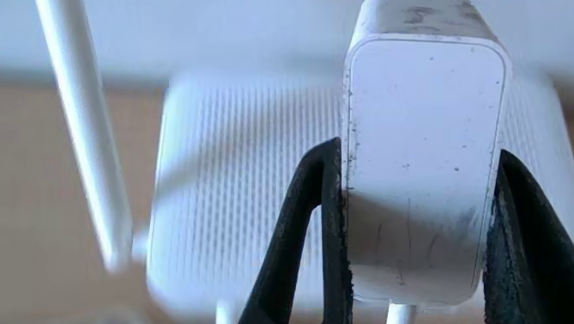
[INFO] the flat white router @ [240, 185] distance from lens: 0.283m
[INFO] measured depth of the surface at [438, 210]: 0.108m
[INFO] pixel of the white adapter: [422, 91]
